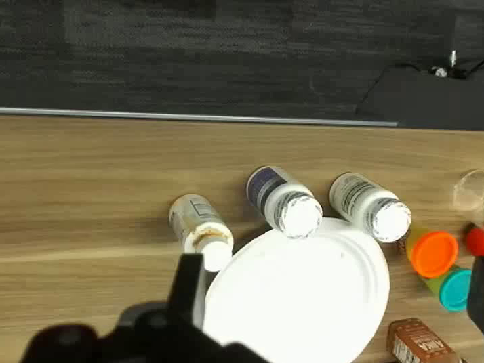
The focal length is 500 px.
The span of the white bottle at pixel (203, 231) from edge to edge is 0.039 m.
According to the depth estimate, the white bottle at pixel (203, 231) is 0.404 m from the camera.
